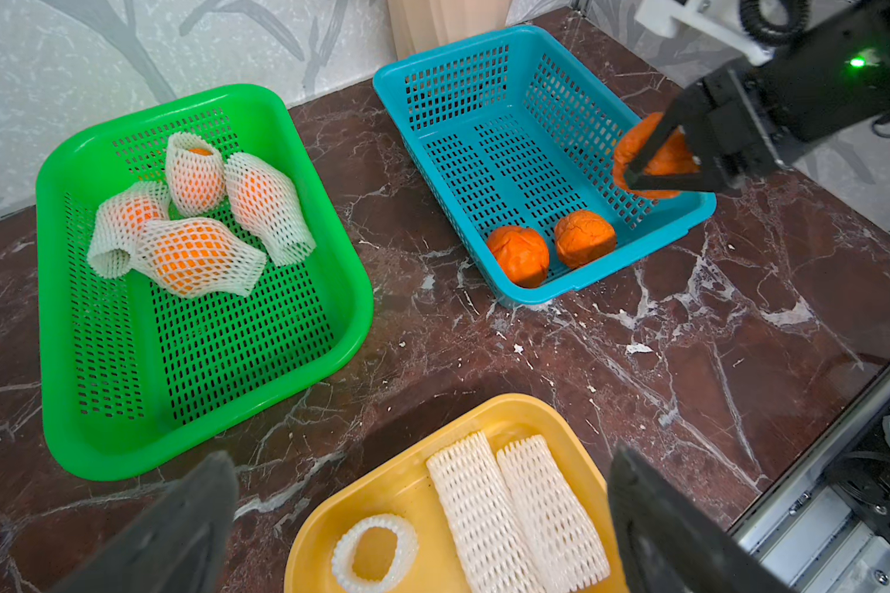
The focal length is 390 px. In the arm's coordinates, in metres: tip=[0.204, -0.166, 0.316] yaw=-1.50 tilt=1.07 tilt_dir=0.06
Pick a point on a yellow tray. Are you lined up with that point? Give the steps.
Yellow tray: pixel (396, 488)
Spot straight below the gripper: (413, 521)
Error right in the image: about -0.014 m
Error up in the image: about 0.023 m
Image right, in the arm's axes = (cos(yaw), sin(yaw)) = (cos(-1.50), sin(-1.50)) = (0.071, -0.997)
Image up, in the arm's axes = (-sin(yaw), cos(yaw)) = (0.997, 0.071)
Move = error right * image right + error up * image up = -0.014 * (0.071, -0.997) + 0.023 * (0.997, 0.071) = (0.022, 0.016) m
Target = tip + move = (0.204, -0.166) + (0.022, 0.016) = (0.226, -0.150) m
Distance to move = sqrt(0.022^2 + 0.016^2) = 0.027 m
Lined up (within 0.02 m)? 0.027 >= 0.02, so no
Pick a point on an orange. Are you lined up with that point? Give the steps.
Orange: pixel (584, 232)
Spot straight below the gripper: (413, 521)
Error right in the image: about 0.186 m
Error up in the image: about 0.249 m
Image right, in the arm's axes = (cos(yaw), sin(yaw)) = (cos(-1.50), sin(-1.50)) = (0.071, -0.997)
Image up, in the arm's axes = (-sin(yaw), cos(yaw)) = (0.997, 0.071)
Move = error right * image right + error up * image up = 0.186 * (0.071, -0.997) + 0.249 * (0.997, 0.071) = (0.261, -0.168) m
Target = tip + move = (0.204, -0.166) + (0.261, -0.168) = (0.465, -0.334) m
Distance to move = sqrt(0.261^2 + (-0.168)^2) = 0.310 m
Lined up (within 0.02 m)? 0.310 >= 0.02, so no
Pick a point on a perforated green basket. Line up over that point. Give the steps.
Perforated green basket: pixel (158, 366)
Spot straight below the gripper: (413, 521)
Error right in the image: about -0.266 m
Error up in the image: about 0.128 m
Image right, in the arm's axes = (cos(yaw), sin(yaw)) = (cos(-1.50), sin(-1.50)) = (0.071, -0.997)
Image up, in the arm's axes = (-sin(yaw), cos(yaw)) = (0.997, 0.071)
Move = error right * image right + error up * image up = -0.266 * (0.071, -0.997) + 0.128 * (0.997, 0.071) = (0.109, 0.274) m
Target = tip + move = (0.204, -0.166) + (0.109, 0.274) = (0.313, 0.108) m
Distance to move = sqrt(0.109^2 + 0.274^2) = 0.295 m
Lined up to begin with (within 0.02 m)? 0.295 >= 0.02, so no
